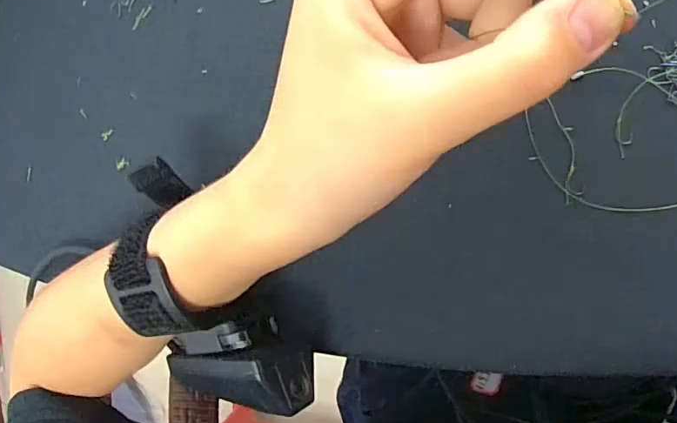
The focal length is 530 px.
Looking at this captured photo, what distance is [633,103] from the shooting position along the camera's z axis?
0.636 ft

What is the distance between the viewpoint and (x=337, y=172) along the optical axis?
133 millimetres

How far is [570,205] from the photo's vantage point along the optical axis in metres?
0.202

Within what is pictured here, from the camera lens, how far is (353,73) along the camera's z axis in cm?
12.1

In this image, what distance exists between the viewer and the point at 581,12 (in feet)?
0.321

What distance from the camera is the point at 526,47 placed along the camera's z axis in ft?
0.338

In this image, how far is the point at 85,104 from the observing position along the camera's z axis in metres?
0.284

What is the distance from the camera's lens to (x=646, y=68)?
0.629 ft

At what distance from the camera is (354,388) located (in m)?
0.504
